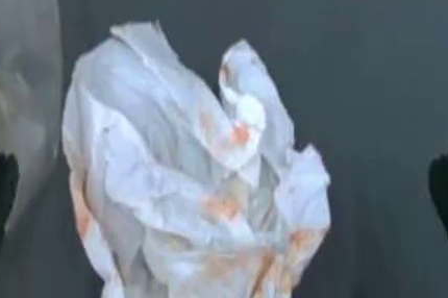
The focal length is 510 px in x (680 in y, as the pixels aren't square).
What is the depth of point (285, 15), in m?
0.194
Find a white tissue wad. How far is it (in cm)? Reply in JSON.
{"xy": [203, 210], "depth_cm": 14.2}
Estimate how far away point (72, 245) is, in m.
0.153
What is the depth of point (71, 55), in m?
0.186
